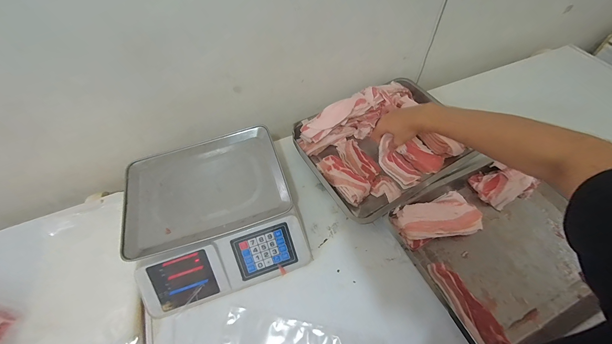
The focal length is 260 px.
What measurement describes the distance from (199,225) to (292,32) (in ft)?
1.873

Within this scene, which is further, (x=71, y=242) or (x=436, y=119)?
(x=71, y=242)

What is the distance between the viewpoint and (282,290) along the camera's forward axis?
1.716 ft

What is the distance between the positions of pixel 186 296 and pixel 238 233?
0.523ft

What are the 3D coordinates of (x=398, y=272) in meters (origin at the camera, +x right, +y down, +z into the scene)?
(0.195, 0.211, 0.542)

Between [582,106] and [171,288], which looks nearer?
[171,288]

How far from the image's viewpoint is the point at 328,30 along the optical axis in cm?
74.3

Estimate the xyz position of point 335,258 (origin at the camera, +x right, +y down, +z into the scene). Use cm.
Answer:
(6.4, 18.8, 56.2)

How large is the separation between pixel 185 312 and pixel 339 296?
30.8 cm

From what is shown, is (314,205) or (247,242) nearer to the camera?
(247,242)

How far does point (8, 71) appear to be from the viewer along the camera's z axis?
47.9cm

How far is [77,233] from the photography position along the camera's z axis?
0.587m

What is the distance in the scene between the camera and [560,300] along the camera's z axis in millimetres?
487

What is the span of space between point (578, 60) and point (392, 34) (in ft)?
2.217

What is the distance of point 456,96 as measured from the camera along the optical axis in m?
0.930

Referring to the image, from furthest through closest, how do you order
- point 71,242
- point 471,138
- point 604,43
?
point 604,43, point 71,242, point 471,138

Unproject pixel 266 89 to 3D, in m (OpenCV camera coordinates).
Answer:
(-0.111, -0.234, 0.728)

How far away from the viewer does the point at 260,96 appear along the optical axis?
28.41 inches

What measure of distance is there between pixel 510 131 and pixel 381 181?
0.293m

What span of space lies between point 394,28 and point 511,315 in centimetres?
74.1

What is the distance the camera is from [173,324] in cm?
50.4

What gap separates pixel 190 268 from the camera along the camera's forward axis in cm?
50.0

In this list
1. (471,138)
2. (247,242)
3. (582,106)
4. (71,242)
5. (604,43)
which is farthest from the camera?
(604,43)
